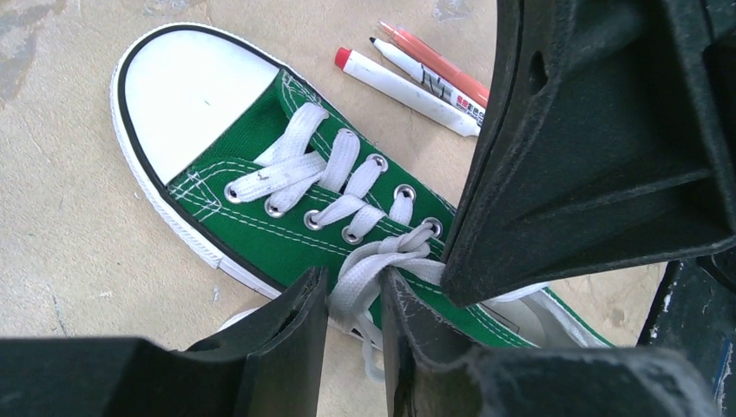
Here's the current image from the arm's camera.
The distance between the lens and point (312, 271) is 0.132 meters.
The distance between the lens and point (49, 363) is 0.031 meters.
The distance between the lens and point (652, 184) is 0.090 meters.
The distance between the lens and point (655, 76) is 0.080 meters.
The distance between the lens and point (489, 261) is 0.115 meters.
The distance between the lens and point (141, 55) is 0.149 meters.
